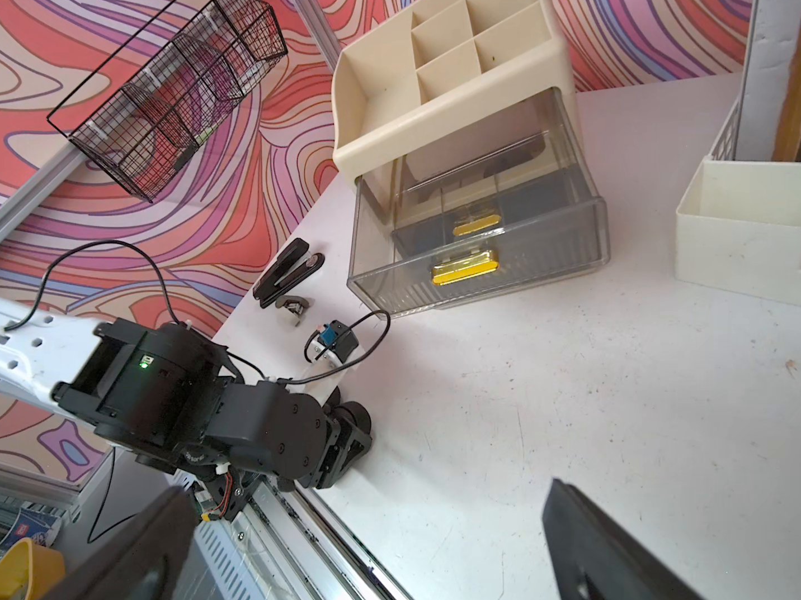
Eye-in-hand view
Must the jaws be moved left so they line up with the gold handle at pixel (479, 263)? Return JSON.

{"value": false}

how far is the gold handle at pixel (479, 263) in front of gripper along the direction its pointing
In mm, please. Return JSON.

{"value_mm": 192}

